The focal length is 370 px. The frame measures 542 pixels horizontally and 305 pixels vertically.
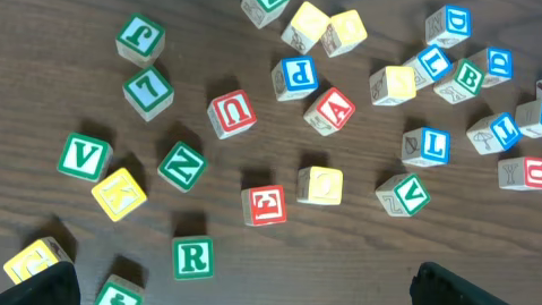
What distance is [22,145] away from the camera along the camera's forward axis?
278mm

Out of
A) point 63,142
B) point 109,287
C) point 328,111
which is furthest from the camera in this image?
point 328,111

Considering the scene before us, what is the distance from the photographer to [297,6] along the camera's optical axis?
0.372m

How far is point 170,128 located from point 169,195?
0.190ft

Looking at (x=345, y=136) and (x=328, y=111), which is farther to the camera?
(x=345, y=136)

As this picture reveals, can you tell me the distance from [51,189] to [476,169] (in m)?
0.413

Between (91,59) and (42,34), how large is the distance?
0.045 m

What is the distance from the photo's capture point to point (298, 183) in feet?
1.115

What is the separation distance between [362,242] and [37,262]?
272 mm

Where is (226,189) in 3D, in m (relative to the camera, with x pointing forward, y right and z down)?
(0.322, -0.039, 0.033)

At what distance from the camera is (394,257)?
14.20 inches

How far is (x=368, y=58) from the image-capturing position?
388 millimetres

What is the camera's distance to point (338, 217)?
350 mm

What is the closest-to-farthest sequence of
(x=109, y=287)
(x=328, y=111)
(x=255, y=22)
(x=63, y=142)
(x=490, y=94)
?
(x=109, y=287) → (x=63, y=142) → (x=328, y=111) → (x=255, y=22) → (x=490, y=94)

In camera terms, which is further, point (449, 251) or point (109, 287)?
point (449, 251)

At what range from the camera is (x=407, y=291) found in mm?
359

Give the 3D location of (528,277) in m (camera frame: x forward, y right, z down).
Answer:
(0.404, 0.270, 0.131)

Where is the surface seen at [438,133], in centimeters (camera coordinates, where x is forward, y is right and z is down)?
(36.1, 15.8, -1.8)

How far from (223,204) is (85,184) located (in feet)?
0.379

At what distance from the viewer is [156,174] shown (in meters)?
0.306

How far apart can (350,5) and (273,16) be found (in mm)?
96

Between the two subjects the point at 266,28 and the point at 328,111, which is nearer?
the point at 328,111

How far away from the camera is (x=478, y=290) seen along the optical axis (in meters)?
0.080
